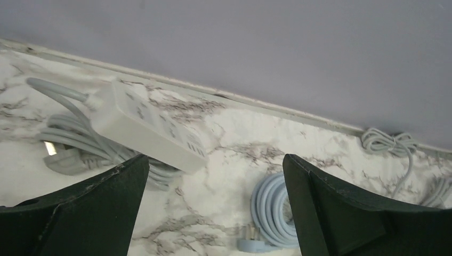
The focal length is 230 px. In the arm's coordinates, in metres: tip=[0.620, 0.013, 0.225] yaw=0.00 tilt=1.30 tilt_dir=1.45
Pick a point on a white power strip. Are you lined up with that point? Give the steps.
White power strip: at (147, 130)
Going straight down, the gripper lands at: (163, 196)
Offset right in the picture ≈ -0.040 m
Offset up in the picture ≈ 0.046 m
Picture right, in the arm's axes = (cos(yaw), sin(yaw)) = (cos(0.00), sin(0.00)) = (1.000, 0.000)
Picture up, in the arm's axes = (-sin(yaw), cos(yaw)) = (0.000, 1.000)
Move = offset right × picture right + offset up × picture up = -0.040 × (1.000, 0.000) + 0.046 × (0.000, 1.000) = (-0.040, 0.046) m
Target = tip + move = (0.620, 0.013) + (-0.040, 0.046) = (0.580, 0.059) m
Length of the move = √((-0.040)² + 0.046²) = 0.061 m
Lined up (within 0.02 m)? 0.061 ≥ 0.02, so no
